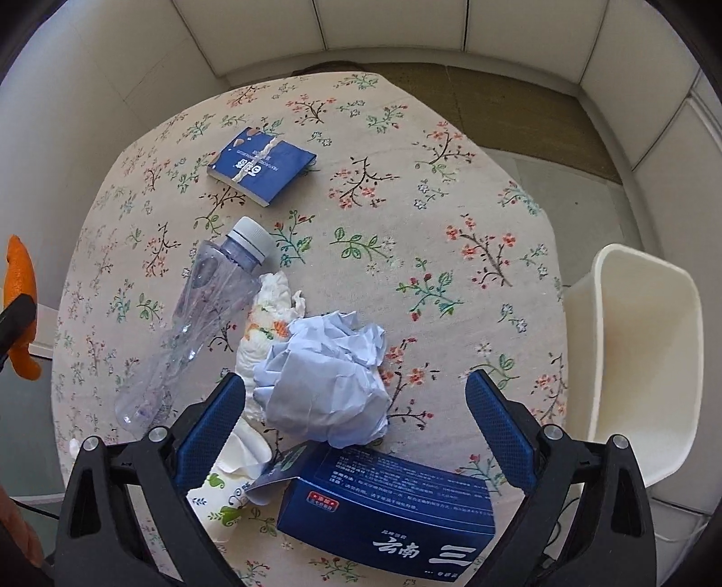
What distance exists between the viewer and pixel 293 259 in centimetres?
20.1

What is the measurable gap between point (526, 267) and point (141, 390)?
0.34 metres

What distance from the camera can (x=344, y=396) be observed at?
4.30 inches

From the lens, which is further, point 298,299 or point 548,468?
point 298,299

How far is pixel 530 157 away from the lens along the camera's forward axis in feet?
1.62

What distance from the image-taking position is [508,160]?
0.50 meters

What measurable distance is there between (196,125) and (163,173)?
0.249 feet

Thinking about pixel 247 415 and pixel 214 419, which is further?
pixel 247 415

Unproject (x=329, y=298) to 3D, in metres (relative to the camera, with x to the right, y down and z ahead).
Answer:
(-0.018, 0.000, 0.189)

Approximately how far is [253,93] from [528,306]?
0.37 m

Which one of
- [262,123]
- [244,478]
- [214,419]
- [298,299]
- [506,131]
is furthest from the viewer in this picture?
[506,131]

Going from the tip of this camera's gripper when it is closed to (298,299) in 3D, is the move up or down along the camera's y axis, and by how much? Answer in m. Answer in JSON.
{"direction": "up", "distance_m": 0.037}

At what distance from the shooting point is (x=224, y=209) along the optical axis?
0.22 metres

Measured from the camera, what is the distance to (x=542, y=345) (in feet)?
0.52

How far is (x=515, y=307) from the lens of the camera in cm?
16.9

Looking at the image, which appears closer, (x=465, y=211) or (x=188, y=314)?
(x=188, y=314)

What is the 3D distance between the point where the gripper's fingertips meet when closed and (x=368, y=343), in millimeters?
35

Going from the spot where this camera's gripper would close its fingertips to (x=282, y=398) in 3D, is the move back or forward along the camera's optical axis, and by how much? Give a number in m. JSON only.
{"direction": "back", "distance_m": 0.025}

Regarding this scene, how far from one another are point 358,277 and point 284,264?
57 mm

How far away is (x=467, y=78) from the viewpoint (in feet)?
1.93

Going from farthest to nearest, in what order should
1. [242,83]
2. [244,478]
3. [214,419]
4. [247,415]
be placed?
[242,83] → [247,415] → [244,478] → [214,419]

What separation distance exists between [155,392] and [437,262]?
0.699 feet

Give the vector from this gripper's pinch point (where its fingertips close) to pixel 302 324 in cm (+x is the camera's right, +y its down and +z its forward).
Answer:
(-2.9, -2.3, 1.6)

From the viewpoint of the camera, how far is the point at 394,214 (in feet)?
0.65

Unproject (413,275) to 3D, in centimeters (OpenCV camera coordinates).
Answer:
(3.9, -1.6, 18.6)

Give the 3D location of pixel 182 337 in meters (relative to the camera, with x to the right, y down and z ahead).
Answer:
(-0.111, 0.025, 0.152)

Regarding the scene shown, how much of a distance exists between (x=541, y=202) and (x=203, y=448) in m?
0.64
